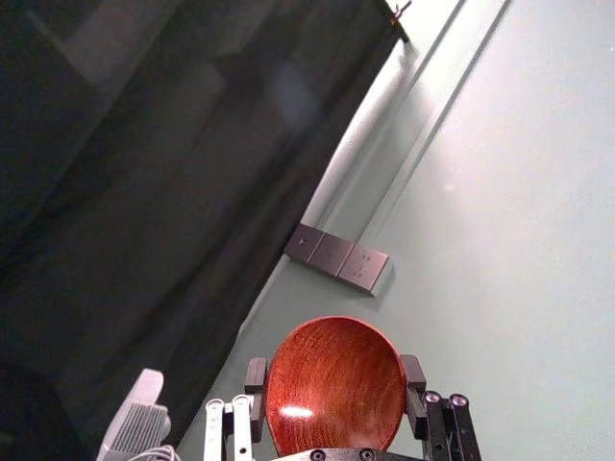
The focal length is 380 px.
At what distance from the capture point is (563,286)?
2.111 ft

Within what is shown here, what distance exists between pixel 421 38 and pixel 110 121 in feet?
2.88

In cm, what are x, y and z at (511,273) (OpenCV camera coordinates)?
(37.8, 7.7, 69.4)

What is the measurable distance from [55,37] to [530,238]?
35.08 inches

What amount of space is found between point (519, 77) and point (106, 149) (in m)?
0.93

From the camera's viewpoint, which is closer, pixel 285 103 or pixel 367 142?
pixel 285 103

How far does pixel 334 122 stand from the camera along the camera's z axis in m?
0.99

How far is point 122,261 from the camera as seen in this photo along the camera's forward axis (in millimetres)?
765

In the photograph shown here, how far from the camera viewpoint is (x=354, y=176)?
99.3 centimetres

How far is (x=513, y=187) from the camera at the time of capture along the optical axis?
77.2cm

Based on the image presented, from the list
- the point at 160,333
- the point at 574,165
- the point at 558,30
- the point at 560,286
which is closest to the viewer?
the point at 560,286

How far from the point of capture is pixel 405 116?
1006mm

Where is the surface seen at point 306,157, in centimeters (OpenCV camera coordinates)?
(-0.2, -18.5, 95.4)

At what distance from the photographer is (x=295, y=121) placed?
3.007 ft

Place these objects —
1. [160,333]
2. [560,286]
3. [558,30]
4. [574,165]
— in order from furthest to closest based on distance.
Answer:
[558,30]
[160,333]
[574,165]
[560,286]

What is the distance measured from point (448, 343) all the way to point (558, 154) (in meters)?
0.45

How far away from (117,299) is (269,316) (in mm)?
330

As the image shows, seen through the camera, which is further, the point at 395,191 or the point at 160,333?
the point at 395,191

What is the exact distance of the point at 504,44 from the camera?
3.140ft

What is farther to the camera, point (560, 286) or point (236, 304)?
point (236, 304)

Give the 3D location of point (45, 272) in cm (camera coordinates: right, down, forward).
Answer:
(-48.2, 7.6, 69.2)

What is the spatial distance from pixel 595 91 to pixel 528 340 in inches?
21.84

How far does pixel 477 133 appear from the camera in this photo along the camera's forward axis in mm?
876
